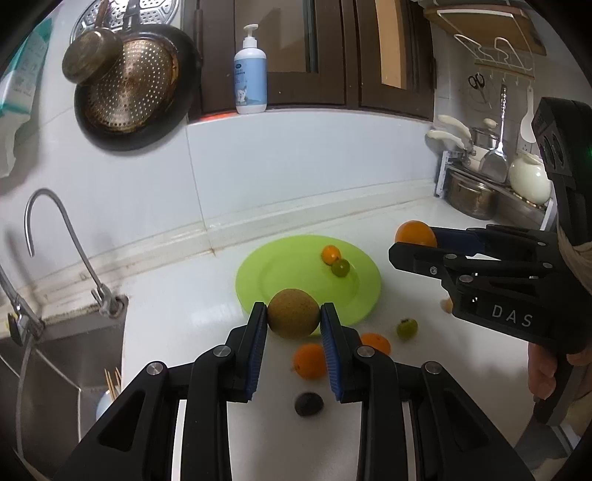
Prompt: Give an estimate of the distance between the brown round fruit seen at <293, 314> and the small orange fruit seen at <330, 254>. Report lengths in mm. Number only.
Response: 264

Prompt: Which one is less deep in the scene, the brown round fruit seen at <293, 314> or the dark fruit seen at <309, 404>?
Response: brown round fruit

Prompt: How far from the green plate seen at <352, 303> is the dark fruit seen at <309, 404>? Report lengths in mm. Number only.
Response: 153

Prompt: The soap bottle seen at <251, 74> vs the green fruit seen at <407, 329>, which is nearer the lens?
Response: green fruit

Prompt: Report the depth value at the small orange fruit seen at <330, 254>. Report lengths in mm. Number only.
Response: 363

